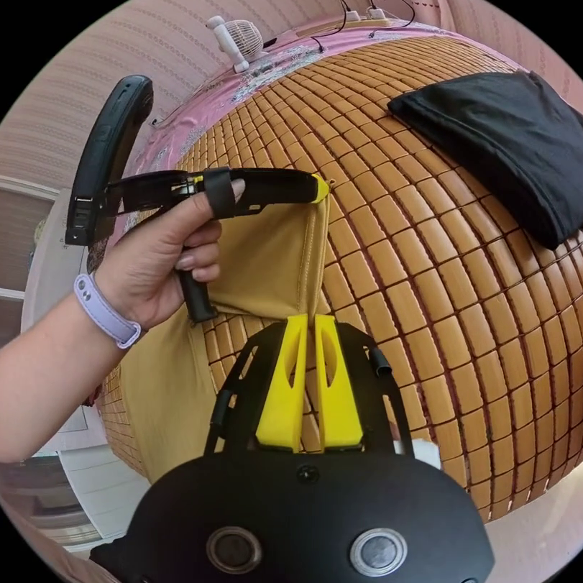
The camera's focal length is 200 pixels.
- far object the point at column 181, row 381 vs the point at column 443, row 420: the point at column 181, row 381
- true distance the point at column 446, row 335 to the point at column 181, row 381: 0.30 m
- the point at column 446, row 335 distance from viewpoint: 0.11 m
